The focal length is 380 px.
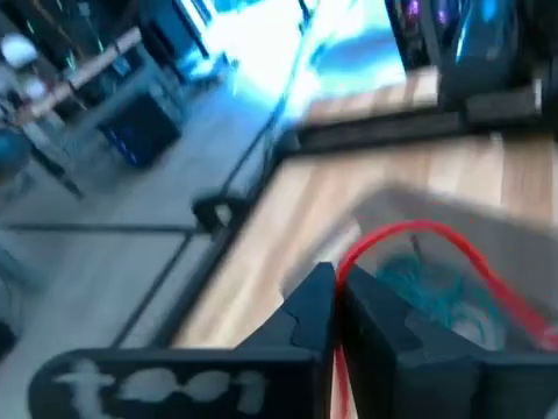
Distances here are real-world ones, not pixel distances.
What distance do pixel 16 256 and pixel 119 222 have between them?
1.16 metres

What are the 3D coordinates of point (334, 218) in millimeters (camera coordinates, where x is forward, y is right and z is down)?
(438, 65, 10)

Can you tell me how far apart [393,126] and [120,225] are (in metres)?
2.66

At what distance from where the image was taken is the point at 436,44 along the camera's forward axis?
1633 mm

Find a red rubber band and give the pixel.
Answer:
(478, 257)

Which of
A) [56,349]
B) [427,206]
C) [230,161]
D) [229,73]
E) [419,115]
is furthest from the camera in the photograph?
[229,73]

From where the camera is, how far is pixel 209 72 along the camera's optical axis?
167.10 inches

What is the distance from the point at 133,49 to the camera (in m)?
3.50

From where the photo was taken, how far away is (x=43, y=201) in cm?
405.8

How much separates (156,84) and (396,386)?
13.018 feet

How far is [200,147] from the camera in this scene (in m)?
3.10

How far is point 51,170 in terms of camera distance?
11.580 feet

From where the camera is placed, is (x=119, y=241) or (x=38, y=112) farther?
(x=38, y=112)

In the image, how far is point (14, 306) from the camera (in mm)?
2716

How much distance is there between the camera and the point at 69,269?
2.72 metres

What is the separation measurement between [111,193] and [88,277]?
103.1 centimetres

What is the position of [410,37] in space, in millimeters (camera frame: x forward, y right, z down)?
(1978, 710, -921)

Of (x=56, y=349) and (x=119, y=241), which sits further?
(x=119, y=241)
